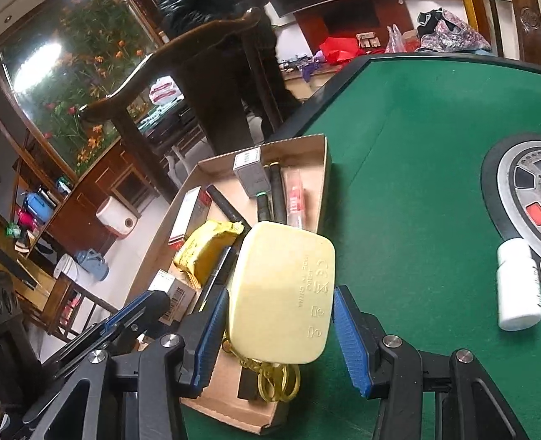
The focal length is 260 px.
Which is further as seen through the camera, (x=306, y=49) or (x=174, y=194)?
(x=306, y=49)

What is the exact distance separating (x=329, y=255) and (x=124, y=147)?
2923 mm

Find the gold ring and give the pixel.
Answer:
(276, 383)

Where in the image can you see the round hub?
[507, 187]

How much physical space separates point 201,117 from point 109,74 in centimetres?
281.4

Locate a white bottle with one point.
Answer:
[518, 285]

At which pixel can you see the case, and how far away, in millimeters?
(282, 292), 110 millimeters

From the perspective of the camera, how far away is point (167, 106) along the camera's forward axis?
5.231ft

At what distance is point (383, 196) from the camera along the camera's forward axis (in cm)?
25.1

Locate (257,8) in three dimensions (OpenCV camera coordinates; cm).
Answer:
(-3.5, -50.3, 45.6)

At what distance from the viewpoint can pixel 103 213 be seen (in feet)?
7.238

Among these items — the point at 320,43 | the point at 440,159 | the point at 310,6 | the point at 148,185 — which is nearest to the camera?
the point at 440,159

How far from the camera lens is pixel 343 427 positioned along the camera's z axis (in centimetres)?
13.1

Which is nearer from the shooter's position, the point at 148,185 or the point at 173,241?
the point at 173,241

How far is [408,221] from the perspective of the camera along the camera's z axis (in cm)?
21.8

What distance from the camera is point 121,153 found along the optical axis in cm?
239.2

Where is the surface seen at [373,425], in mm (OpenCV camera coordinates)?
(69, 140, 122)

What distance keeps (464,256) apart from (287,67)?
2714 mm

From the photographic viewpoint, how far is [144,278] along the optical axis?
0.286 meters

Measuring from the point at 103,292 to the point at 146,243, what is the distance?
635mm

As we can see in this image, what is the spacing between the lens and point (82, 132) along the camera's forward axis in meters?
2.098
